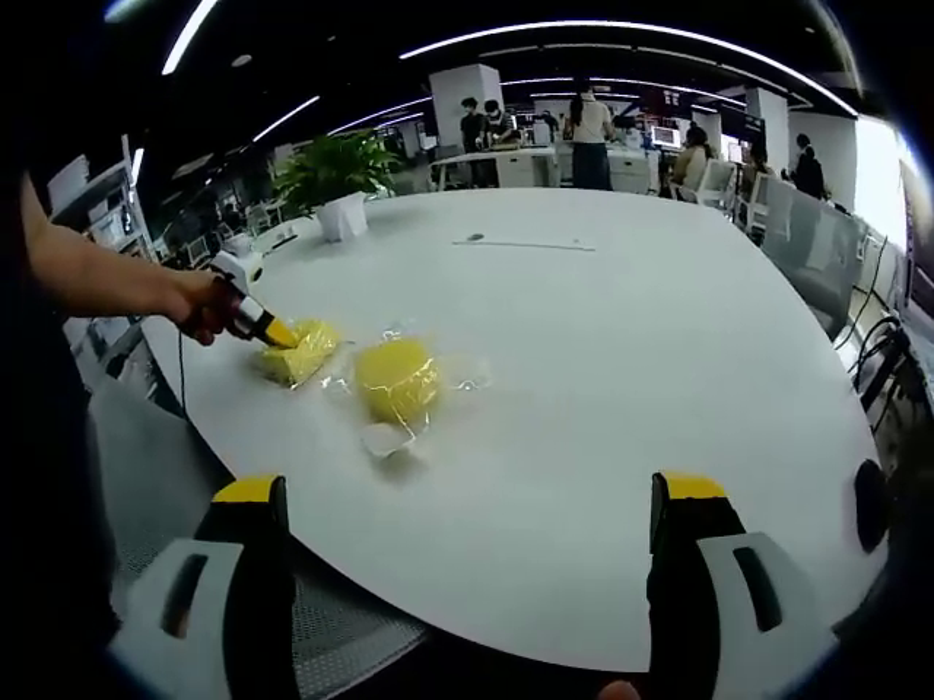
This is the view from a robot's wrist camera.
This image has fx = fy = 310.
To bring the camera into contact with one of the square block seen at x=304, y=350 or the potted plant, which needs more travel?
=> The potted plant.
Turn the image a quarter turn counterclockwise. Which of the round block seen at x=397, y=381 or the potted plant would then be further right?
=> The round block.
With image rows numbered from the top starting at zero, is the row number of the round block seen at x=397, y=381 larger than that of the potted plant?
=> Yes.
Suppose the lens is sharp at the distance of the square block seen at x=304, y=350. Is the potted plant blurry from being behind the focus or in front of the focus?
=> Behind the focus.
